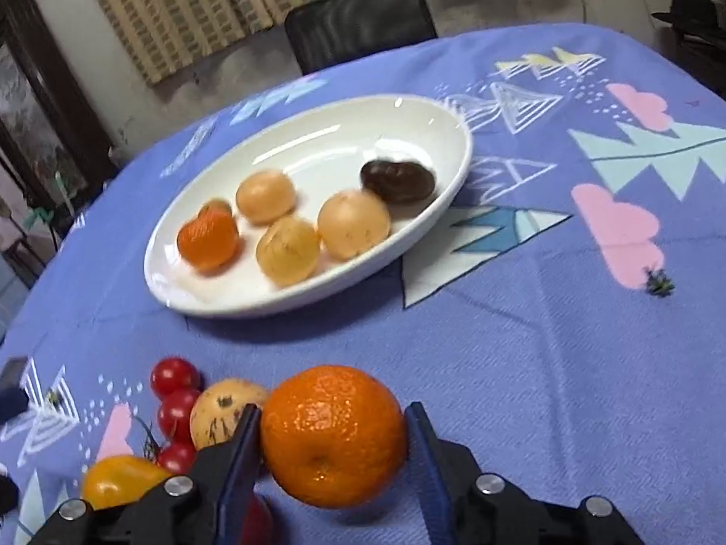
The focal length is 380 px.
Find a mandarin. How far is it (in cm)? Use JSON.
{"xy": [332, 430], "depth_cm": 10.0}
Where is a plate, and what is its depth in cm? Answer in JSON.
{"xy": [322, 146], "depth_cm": 32.2}
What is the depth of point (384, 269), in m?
0.209
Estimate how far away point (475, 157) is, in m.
0.248
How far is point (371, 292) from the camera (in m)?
0.203
